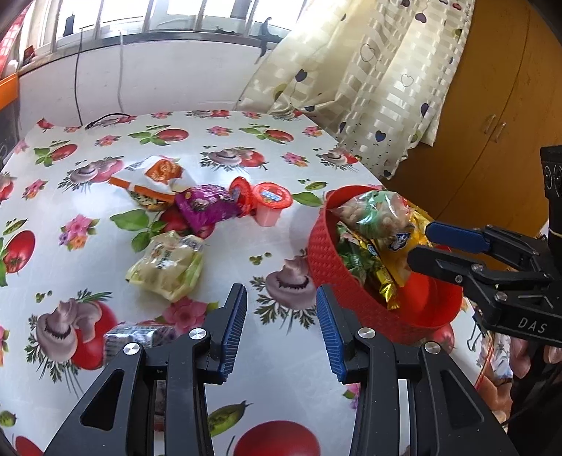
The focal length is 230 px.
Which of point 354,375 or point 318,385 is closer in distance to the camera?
point 354,375

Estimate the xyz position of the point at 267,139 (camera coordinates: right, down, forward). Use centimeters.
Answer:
(-2.7, -17.3, 42.0)

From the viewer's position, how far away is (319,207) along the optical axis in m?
0.301

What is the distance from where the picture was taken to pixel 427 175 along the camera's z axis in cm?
77.1

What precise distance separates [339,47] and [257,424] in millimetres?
755

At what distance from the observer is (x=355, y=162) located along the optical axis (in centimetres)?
42.3

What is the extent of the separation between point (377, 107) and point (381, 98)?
0.039 m

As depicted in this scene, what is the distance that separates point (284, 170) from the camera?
345mm

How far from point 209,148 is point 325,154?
0.230m

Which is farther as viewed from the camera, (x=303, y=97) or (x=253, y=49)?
(x=303, y=97)

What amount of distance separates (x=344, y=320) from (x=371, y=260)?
5.10 inches

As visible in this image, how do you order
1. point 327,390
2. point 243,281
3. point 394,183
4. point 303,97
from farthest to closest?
1. point 394,183
2. point 303,97
3. point 243,281
4. point 327,390

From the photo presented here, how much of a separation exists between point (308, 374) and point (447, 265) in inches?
5.13

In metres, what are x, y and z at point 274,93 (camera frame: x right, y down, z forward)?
(-0.017, -0.344, 0.510)

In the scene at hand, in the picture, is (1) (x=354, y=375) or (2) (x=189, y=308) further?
(2) (x=189, y=308)

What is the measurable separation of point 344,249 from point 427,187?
81.8 centimetres

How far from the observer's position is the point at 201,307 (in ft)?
0.535

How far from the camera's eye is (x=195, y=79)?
1.440ft

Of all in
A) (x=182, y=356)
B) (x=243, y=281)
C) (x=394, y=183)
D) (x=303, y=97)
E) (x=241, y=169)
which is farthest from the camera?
(x=394, y=183)

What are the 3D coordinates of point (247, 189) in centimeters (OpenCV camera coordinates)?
(-3.4, -4.0, 22.9)

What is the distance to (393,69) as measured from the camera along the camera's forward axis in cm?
53.4

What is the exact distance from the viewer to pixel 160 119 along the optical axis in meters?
0.388

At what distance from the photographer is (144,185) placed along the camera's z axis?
0.586 ft
